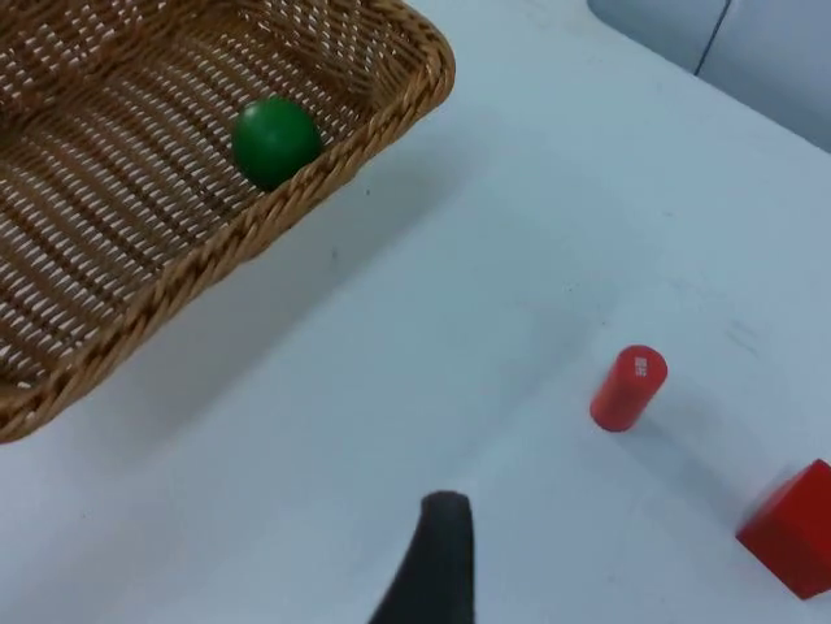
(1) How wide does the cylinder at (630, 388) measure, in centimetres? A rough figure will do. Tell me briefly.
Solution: The cylinder at (630, 388) measures 3 cm across.
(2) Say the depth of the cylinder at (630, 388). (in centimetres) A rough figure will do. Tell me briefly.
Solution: The cylinder at (630, 388) is at a depth of 45 cm.
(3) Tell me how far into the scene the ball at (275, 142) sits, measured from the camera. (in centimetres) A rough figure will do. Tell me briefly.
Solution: The camera is separated from the ball at (275, 142) by 46 cm.
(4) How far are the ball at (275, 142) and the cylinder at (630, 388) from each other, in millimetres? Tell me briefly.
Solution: Measured point to point, the ball at (275, 142) and the cylinder at (630, 388) are 246 mm apart.
